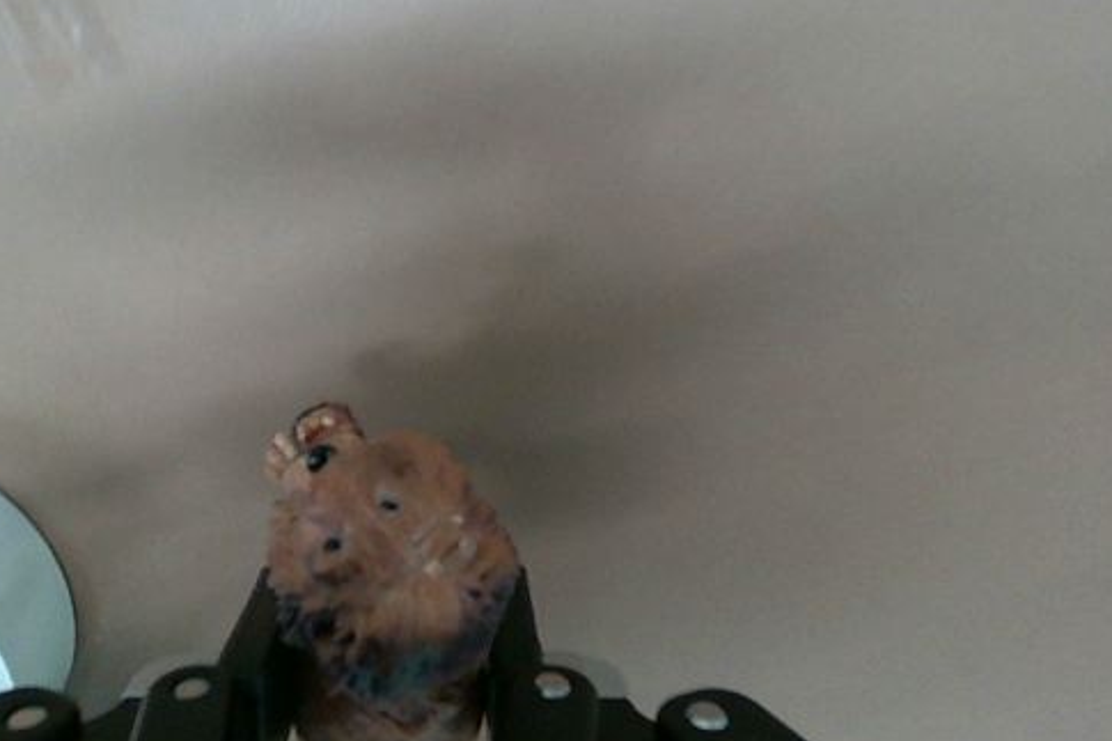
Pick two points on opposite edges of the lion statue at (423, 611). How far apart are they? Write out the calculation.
Real span ≈ 3.4 cm
Edge pixels: (281, 614), (506, 610)
Apparent span = √((506 - 281)² + (614 - 610)²) = 225 px
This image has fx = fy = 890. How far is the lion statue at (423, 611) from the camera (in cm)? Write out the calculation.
Distance from the camera = focal length · real span / apparent span = 890 · 3.4 / 225 = 13.4 cm
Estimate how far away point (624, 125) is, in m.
0.22
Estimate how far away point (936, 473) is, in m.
0.25
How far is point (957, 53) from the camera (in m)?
0.21
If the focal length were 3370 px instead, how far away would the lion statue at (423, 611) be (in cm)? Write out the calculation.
Distance from the camera = focal length · real span / apparent span = 3370 · 3.4 / 225 = 50.9 cm
